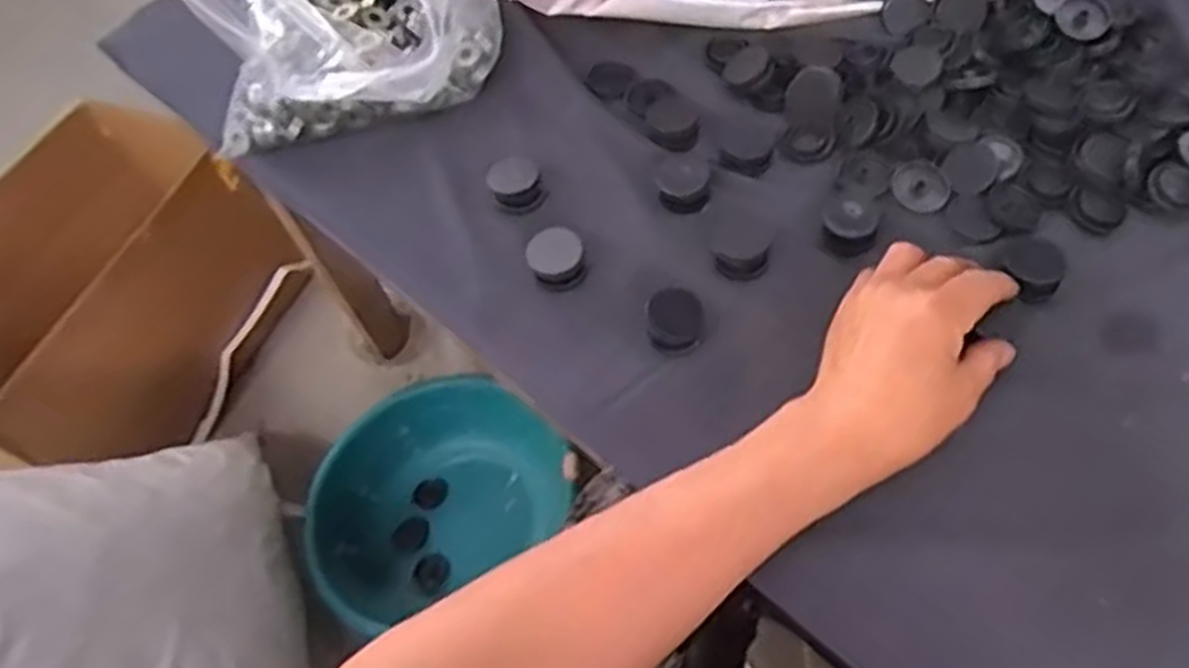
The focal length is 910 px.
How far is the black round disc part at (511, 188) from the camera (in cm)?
56.7
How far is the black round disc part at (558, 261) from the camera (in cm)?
52.8
